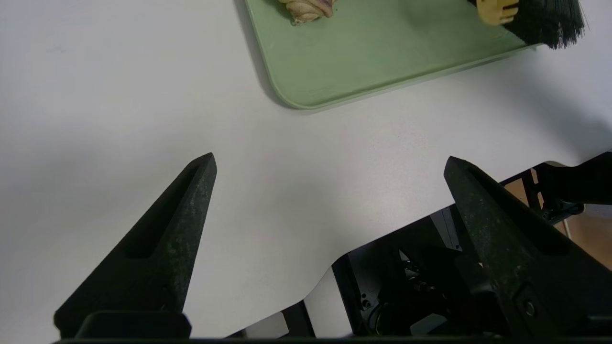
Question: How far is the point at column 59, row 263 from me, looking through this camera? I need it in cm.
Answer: 22.5 cm

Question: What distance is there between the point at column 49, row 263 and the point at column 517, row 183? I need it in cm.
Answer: 64.1 cm

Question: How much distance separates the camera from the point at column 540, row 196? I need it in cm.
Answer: 53.9 cm

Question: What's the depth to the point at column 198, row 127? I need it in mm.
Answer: 256 mm

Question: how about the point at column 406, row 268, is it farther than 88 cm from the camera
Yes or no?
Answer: No

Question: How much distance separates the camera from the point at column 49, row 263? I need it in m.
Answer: 0.223 m

